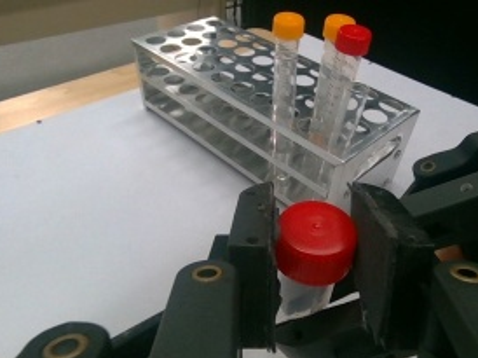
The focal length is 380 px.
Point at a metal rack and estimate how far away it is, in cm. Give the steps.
Pixel: (204, 61)
Edges: (137, 58), (394, 175)
Size in the image = sqrt((394 - 137)^2 + (175 - 58)^2) = 282 px
Actual size ≈ 26.0 cm
Distance from the camera = focal length * actual size / size in the image = 380 * 26.0 / 282 = 35.0 cm
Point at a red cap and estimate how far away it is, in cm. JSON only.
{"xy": [316, 243], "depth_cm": 9.4}
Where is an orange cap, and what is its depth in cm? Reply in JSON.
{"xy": [288, 30], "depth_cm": 25.1}
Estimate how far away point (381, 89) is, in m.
0.47
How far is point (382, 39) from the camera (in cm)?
104.4
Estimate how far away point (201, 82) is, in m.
0.30
